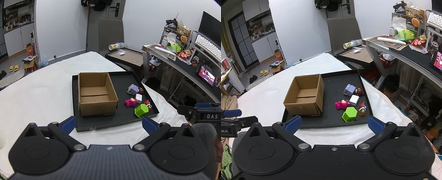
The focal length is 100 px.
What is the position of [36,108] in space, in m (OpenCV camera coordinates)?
(-0.365, 0.078, 0.413)

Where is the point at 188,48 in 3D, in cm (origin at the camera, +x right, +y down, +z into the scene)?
(61.6, -34.2, 56.7)

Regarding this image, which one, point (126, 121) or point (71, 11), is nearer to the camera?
point (126, 121)

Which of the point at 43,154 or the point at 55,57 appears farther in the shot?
the point at 55,57

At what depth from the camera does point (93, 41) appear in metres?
1.61

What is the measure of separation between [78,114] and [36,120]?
0.21 metres

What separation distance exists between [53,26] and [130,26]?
1.12m

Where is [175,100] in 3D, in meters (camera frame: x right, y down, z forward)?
(0.633, 0.073, 0.836)

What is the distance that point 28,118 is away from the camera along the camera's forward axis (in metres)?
0.37

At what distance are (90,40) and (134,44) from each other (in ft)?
3.01

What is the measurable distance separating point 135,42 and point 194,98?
90.2cm

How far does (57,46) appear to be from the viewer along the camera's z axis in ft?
4.60

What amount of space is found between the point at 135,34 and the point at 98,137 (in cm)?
111.2

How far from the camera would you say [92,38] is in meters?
1.60

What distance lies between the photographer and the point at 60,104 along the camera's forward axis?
457 millimetres

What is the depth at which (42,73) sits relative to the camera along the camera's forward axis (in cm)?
60.9

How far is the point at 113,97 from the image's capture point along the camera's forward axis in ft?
1.46

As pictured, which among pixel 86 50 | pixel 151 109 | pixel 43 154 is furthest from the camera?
pixel 86 50

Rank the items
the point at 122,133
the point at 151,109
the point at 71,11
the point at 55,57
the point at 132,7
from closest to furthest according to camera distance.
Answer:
the point at 122,133 → the point at 151,109 → the point at 132,7 → the point at 71,11 → the point at 55,57

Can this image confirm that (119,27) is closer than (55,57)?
Yes

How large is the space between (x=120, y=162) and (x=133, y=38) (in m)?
1.26

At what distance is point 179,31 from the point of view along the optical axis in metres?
0.55

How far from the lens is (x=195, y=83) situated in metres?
0.42
